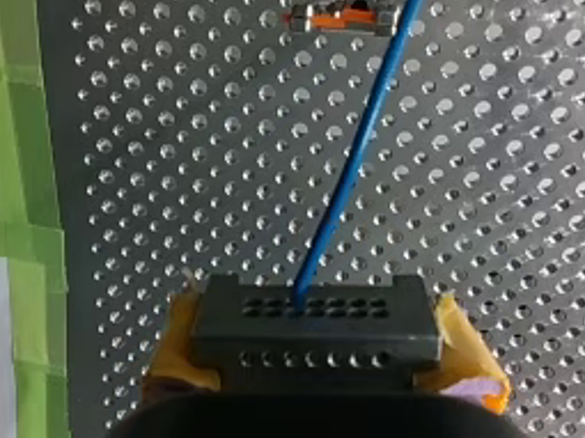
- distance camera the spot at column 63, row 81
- Estimated at 41.1 cm.
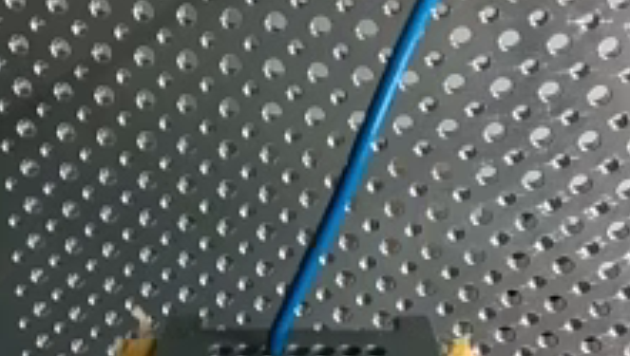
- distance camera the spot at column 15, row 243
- Estimated at 43.7 cm.
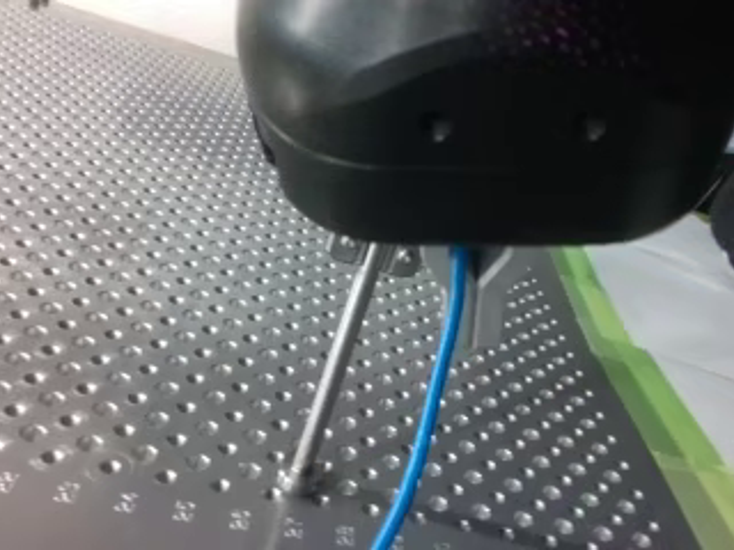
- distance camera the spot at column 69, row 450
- Estimated at 26.5 cm.
